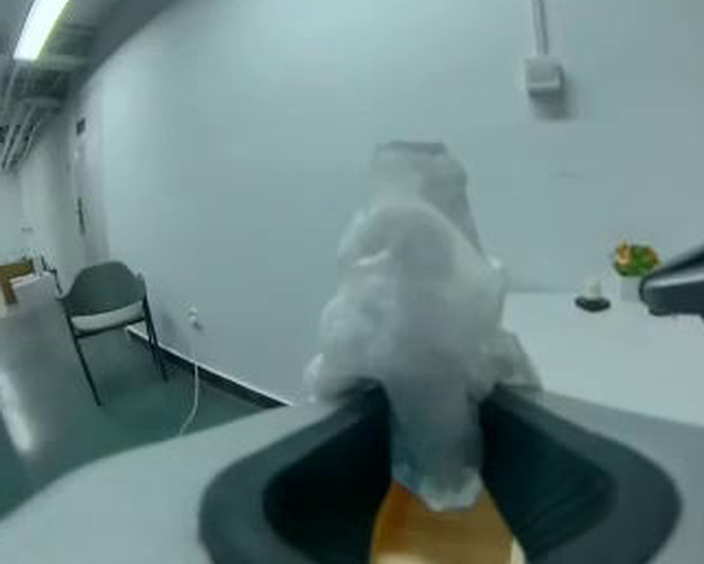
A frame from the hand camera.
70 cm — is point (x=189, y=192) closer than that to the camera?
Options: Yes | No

No

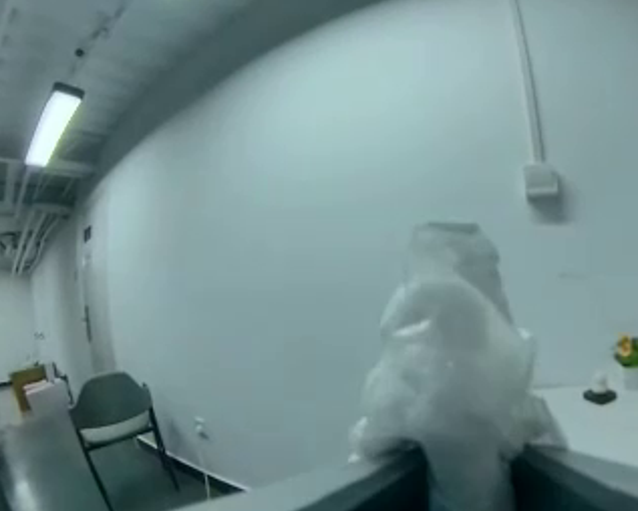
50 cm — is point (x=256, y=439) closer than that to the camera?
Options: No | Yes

No

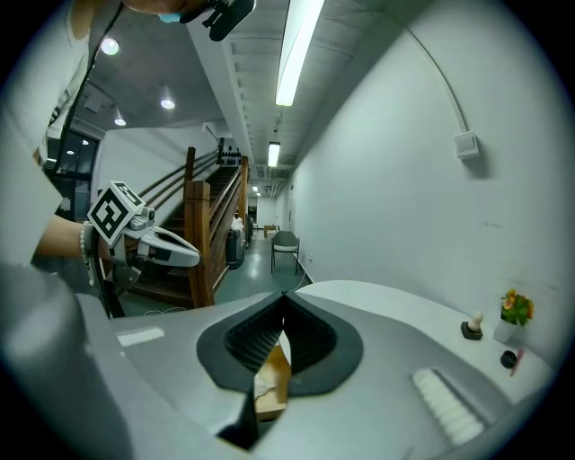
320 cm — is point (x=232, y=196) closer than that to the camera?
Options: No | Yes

Yes

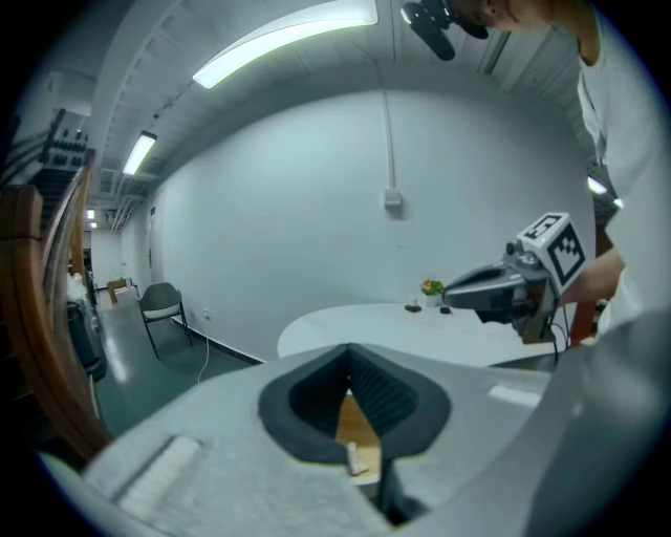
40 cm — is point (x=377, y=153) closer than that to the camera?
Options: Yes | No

No

